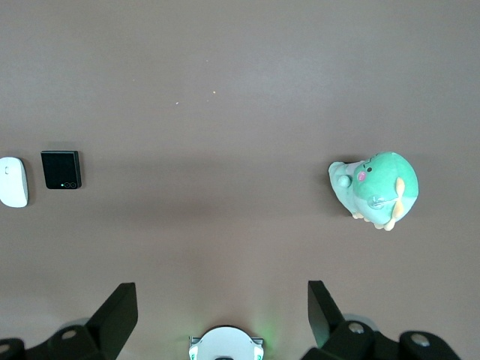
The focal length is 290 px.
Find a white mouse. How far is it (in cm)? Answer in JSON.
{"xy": [13, 190], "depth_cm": 62.5}
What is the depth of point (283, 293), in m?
0.706
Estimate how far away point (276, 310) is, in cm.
71.7
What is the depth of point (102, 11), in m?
0.562
